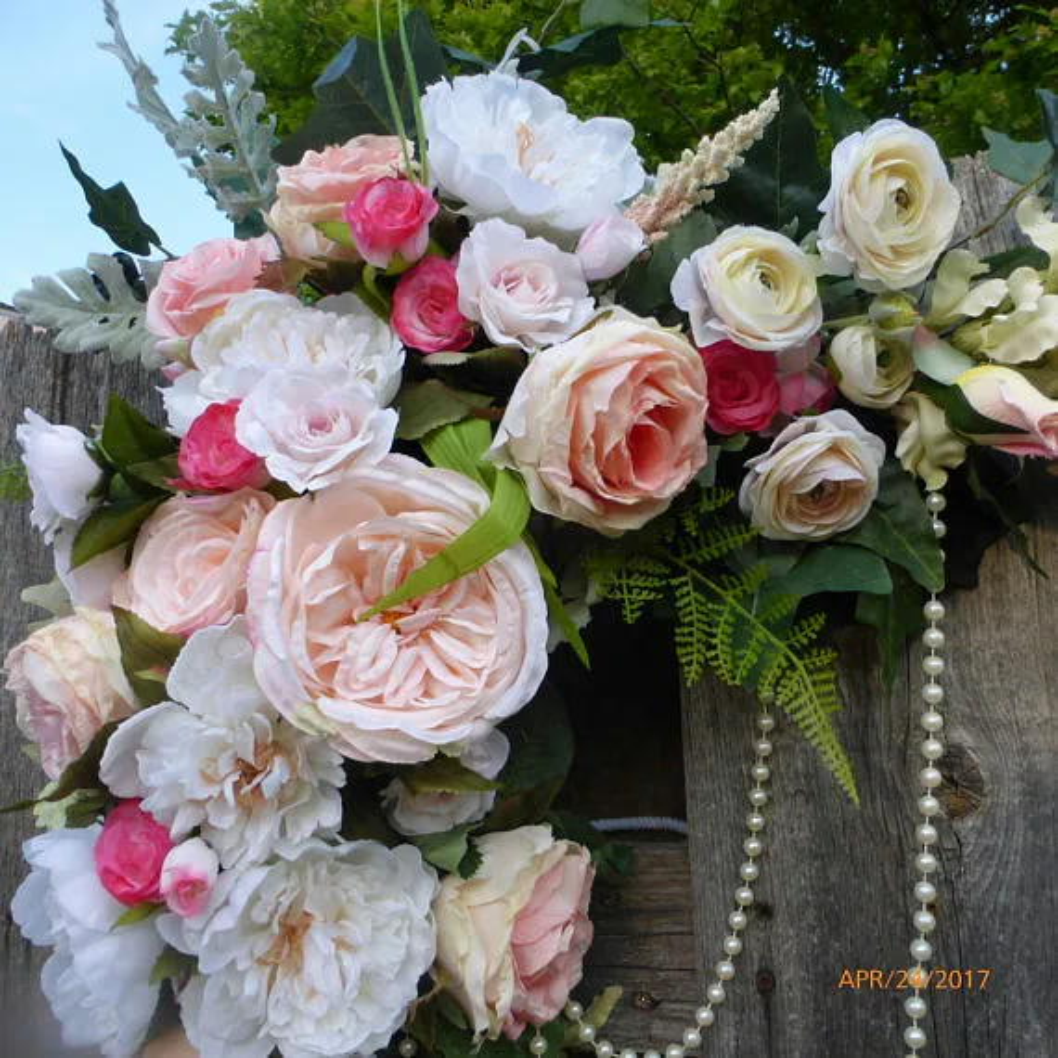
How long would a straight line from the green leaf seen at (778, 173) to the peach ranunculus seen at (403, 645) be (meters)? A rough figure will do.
0.27 m

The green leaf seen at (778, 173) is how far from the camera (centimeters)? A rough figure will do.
76 cm

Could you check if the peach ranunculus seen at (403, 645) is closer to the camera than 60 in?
Yep

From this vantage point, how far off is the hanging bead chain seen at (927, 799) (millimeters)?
712 mm

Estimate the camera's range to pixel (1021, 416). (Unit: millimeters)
681 mm

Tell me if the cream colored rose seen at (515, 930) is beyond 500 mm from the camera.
Yep

